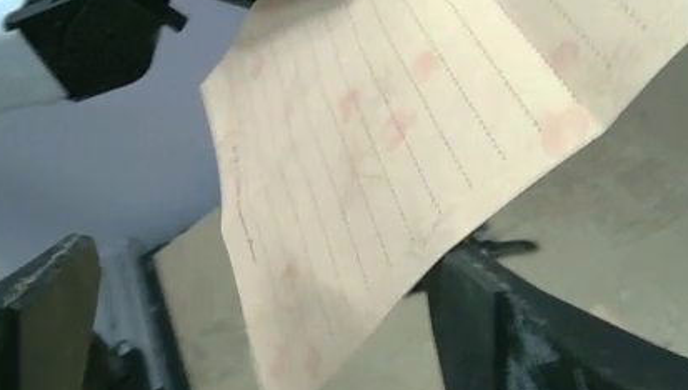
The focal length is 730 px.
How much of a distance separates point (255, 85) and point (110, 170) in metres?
0.715

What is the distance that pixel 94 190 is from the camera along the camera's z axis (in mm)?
899

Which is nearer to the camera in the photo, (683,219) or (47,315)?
(47,315)

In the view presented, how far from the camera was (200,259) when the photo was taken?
87.5 cm

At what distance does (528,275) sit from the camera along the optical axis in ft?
2.137

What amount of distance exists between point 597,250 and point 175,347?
0.449m

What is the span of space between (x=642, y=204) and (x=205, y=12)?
1.640ft

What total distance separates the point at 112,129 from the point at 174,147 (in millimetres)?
82

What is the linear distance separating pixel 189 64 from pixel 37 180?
0.784 feet

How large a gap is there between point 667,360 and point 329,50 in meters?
0.123

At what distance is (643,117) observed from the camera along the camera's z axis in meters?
0.704

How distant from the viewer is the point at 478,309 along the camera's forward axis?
0.133 metres

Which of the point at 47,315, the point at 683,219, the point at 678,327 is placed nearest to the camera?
the point at 47,315

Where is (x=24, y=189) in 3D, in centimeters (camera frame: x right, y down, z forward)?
(-39.8, -0.7, 86.0)

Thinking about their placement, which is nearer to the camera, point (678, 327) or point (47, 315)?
point (47, 315)

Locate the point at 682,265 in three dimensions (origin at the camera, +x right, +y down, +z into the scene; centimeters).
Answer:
(26.1, 5.5, 59.3)

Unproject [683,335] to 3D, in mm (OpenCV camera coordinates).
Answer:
(246, 102, 558)

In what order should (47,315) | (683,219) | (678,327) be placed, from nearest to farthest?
(47,315), (678,327), (683,219)

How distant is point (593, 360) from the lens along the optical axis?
103 millimetres

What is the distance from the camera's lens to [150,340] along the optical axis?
81.4cm

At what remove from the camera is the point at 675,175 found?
2.122 feet

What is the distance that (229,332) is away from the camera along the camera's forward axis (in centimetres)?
77.3
